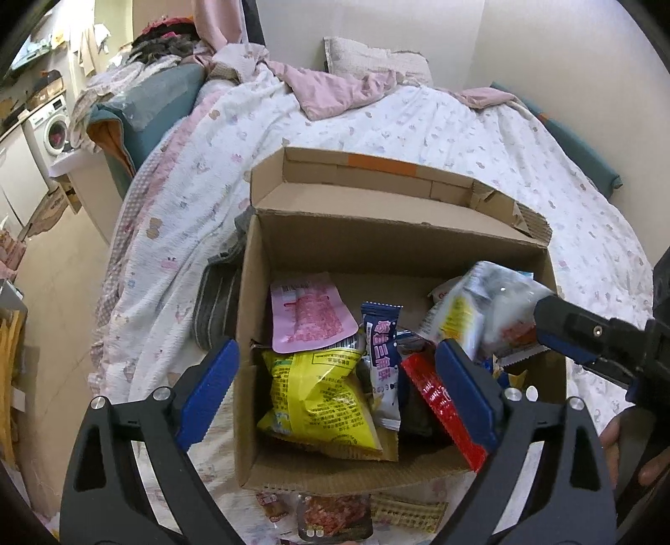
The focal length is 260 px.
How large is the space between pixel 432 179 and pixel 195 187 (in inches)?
13.42

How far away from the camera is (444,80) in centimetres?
121.8

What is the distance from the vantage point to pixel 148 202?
0.27 metres

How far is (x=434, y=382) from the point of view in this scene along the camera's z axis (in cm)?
15.0

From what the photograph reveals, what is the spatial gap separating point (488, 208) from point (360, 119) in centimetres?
42.1

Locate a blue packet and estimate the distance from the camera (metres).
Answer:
(383, 348), 0.156 metres

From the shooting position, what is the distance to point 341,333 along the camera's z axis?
0.570 ft

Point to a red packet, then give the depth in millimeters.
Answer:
(440, 403), 143 millimeters

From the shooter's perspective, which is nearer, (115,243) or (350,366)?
(350,366)

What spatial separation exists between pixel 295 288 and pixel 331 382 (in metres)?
0.10

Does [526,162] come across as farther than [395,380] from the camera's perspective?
Yes

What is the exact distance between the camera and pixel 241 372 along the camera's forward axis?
135mm

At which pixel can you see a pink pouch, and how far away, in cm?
[310, 315], 19.8 cm

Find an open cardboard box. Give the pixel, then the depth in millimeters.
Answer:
(247, 336), 151 millimeters

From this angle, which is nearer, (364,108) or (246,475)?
(246,475)

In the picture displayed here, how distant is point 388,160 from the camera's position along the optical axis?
12.89 inches

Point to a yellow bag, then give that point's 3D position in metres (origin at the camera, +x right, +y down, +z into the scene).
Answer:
[318,398], at (-0.011, 0.077, 0.141)

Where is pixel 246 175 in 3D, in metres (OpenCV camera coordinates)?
(-0.151, -0.157, 0.395)

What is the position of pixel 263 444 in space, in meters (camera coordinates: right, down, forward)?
(-0.060, 0.143, 0.169)

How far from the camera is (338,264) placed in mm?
246

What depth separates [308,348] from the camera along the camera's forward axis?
0.538 feet

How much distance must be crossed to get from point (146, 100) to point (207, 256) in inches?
11.38

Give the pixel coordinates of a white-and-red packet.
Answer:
(490,306)
